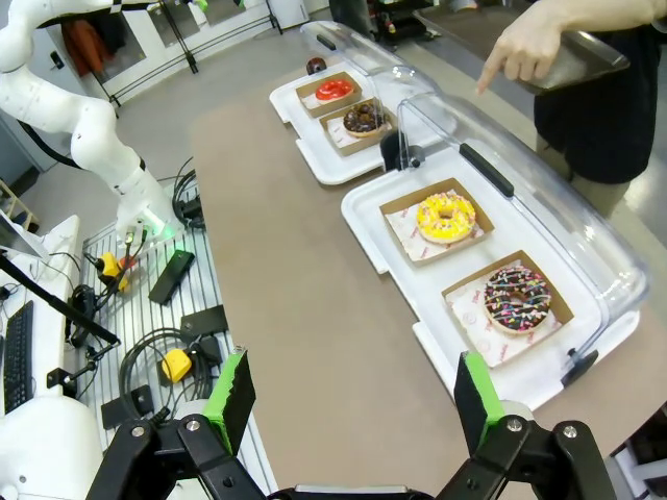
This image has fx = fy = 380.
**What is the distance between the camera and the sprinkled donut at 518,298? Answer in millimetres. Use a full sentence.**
The camera sees the sprinkled donut at 518,298 at a depth of 463 millimeters.

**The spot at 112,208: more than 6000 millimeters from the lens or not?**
no

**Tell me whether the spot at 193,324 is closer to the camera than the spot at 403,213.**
no

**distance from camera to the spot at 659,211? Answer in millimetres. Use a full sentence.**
Looking through the camera, the spot at 659,211 is about 1355 millimeters away.

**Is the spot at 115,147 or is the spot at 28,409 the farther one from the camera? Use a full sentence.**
Between the spot at 115,147 and the spot at 28,409, the one lying at greater depth is the spot at 115,147.

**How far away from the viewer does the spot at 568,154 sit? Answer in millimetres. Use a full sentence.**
In camera coordinates, the spot at 568,154 has a depth of 704 millimeters.

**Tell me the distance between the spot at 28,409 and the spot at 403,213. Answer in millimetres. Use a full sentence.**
As the crow flies, the spot at 28,409 to the spot at 403,213 is 614 millimeters.

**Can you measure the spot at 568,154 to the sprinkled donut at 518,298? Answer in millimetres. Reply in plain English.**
Straight-line distance, the spot at 568,154 to the sprinkled donut at 518,298: 463 millimeters.

